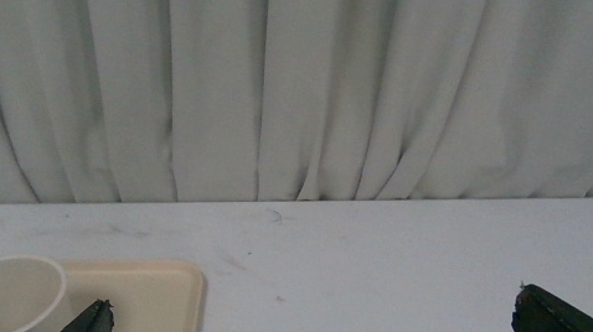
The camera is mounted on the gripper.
Question: Where is the mug seen at (0, 310) left-right relative to the gripper fingers, and how far? Reply in plain English.
Answer: Just about 218 mm to the left.

Question: Tell me the along-axis distance from the gripper's tips to the mug seen at (0, 310). Reply in plain English.
Answer: 227 mm along the approach axis.

Question: What vertical correction in the tool frame aligns the tool tip with the mug seen at (0, 310)? Reply in plain English.
Answer: Shift 218 mm down to line up.

